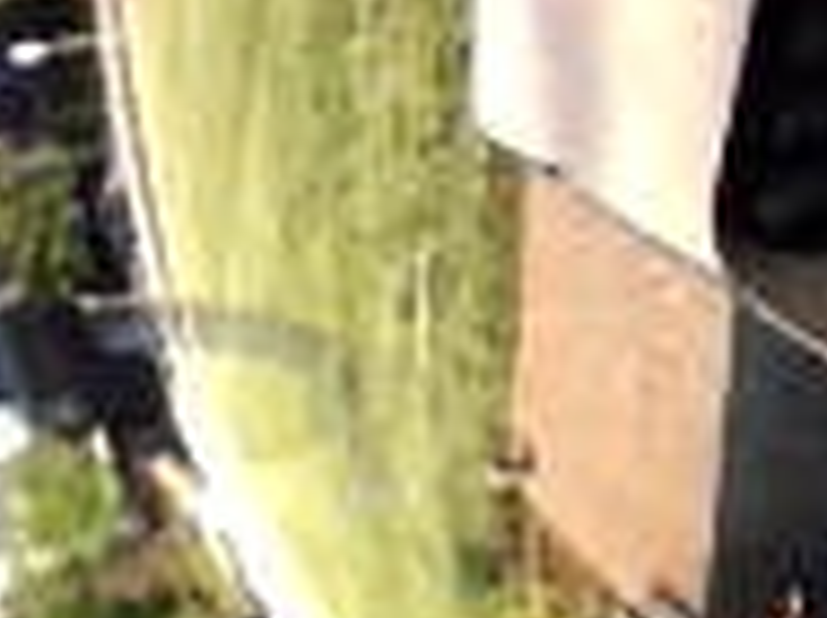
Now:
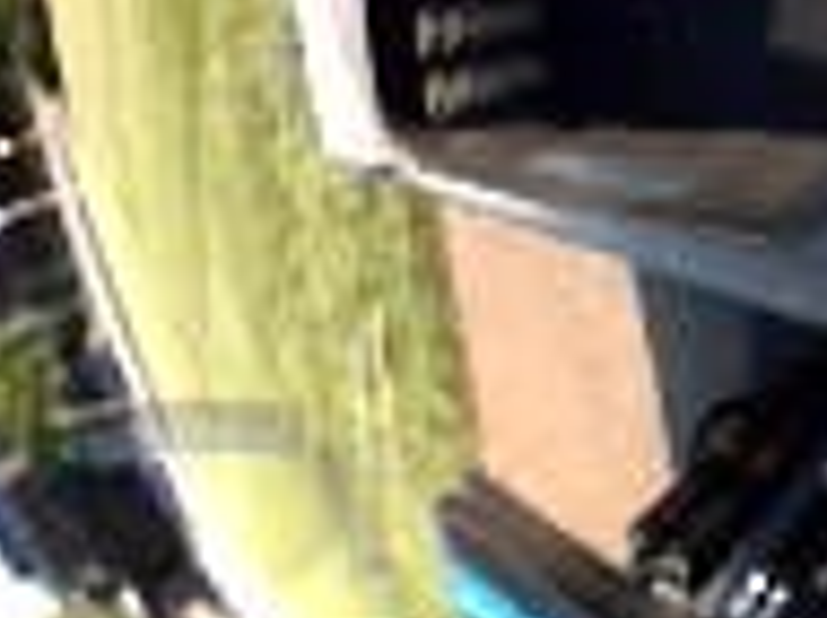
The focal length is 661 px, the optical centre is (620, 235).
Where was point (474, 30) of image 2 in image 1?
[821, 122]
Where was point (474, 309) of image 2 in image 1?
[539, 270]
